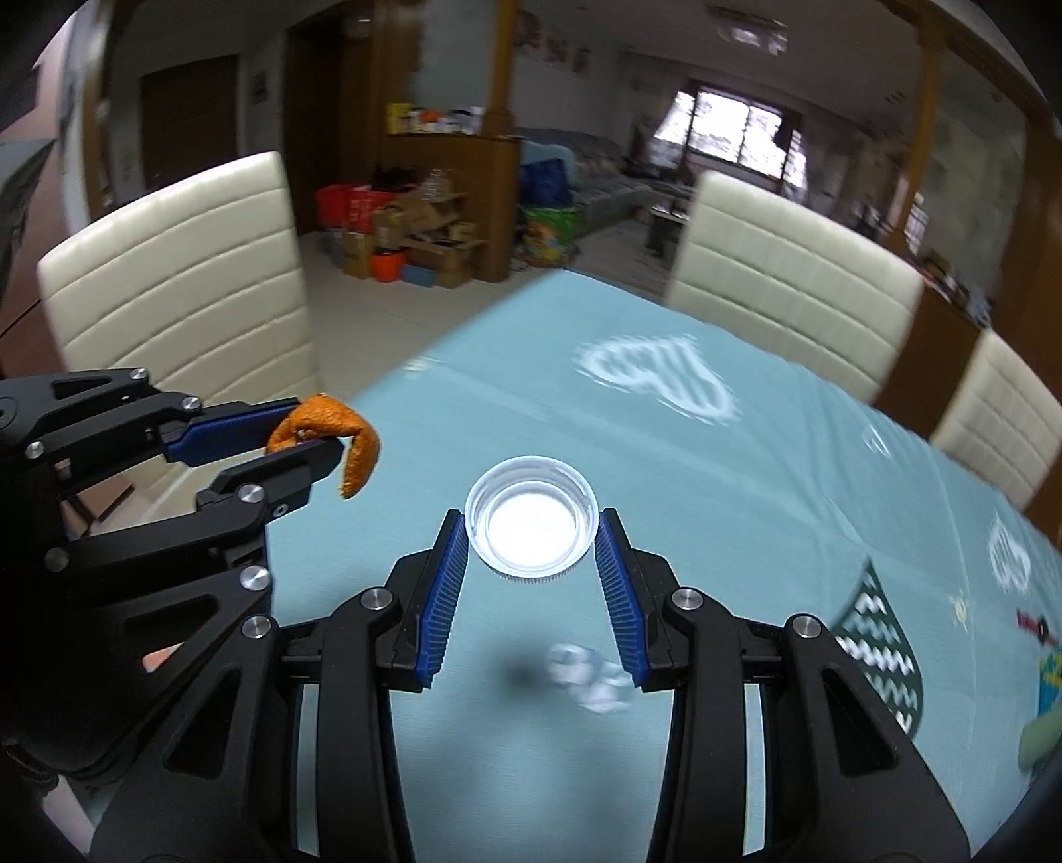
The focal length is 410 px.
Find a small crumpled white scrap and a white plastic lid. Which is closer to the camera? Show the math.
Small crumpled white scrap: pixel (591, 678), depth ≈ 18.6 cm
White plastic lid: pixel (531, 525), depth ≈ 12.7 cm
Depths: 12.7 < 18.6
Closer to the camera: white plastic lid
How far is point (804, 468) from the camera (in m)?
0.32
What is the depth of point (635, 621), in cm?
7.4
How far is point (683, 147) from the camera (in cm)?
431.6
